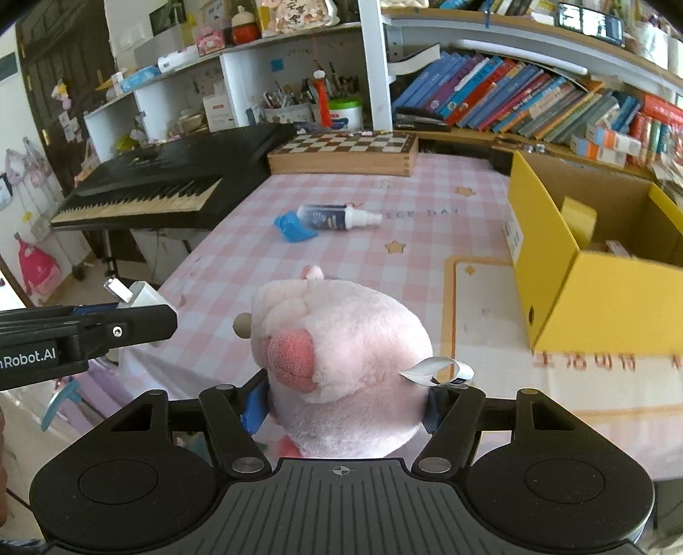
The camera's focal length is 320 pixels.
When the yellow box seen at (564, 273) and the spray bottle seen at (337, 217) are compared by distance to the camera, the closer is the yellow box.
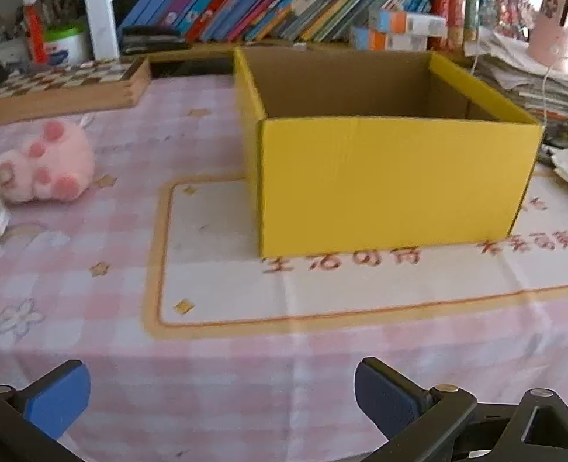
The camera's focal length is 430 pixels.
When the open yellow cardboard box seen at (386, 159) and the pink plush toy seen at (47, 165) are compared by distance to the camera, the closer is the open yellow cardboard box.
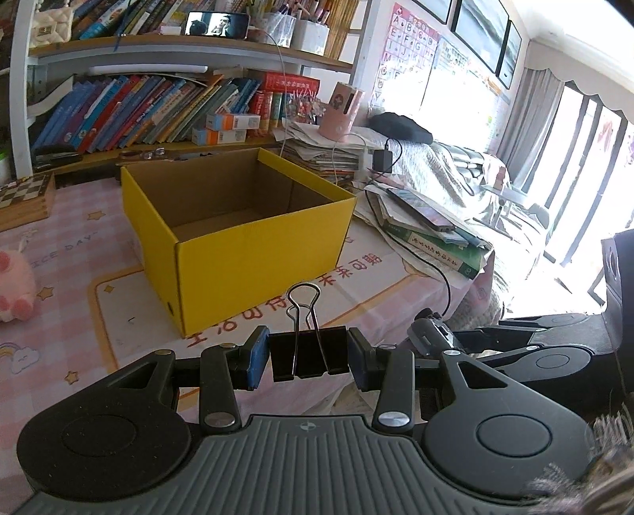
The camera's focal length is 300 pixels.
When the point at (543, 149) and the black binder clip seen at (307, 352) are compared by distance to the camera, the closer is the black binder clip seen at (307, 352).
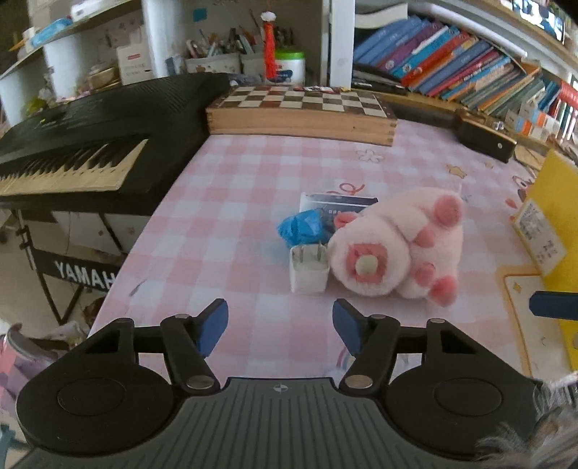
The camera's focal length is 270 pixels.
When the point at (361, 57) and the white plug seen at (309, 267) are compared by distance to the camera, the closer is the white plug seen at (309, 267).
